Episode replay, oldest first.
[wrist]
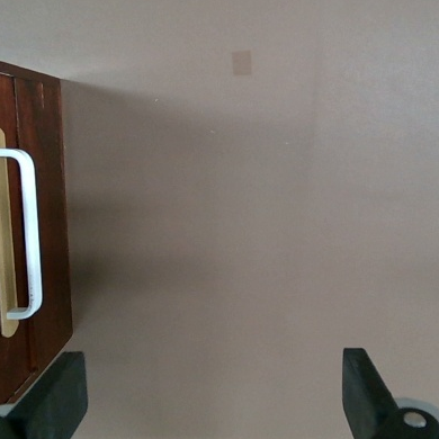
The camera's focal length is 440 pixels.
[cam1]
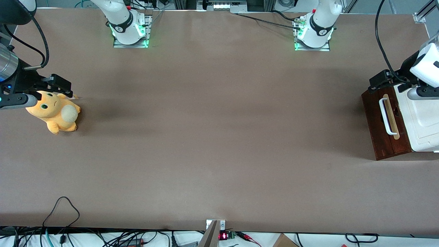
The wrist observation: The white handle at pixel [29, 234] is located 32.5 cm from the end effector's fingertips.
